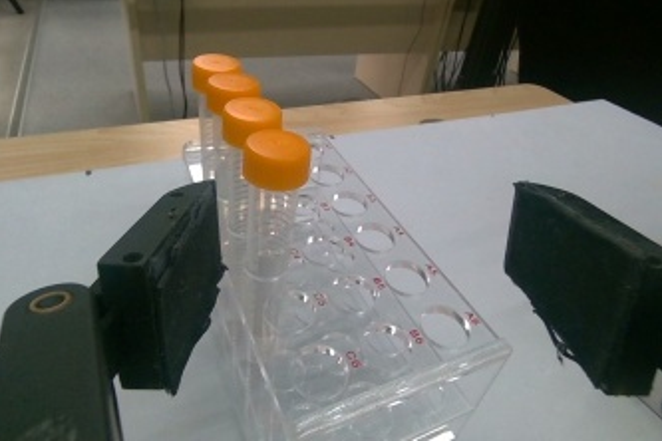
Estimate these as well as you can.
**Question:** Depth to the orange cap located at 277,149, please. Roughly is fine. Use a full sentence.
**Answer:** The camera sees the orange cap located at 277,149 at a depth of 13 cm.

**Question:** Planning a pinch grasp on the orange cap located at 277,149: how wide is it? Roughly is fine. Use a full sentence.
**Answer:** Edge to edge, the orange cap located at 277,149 spans 2 cm.

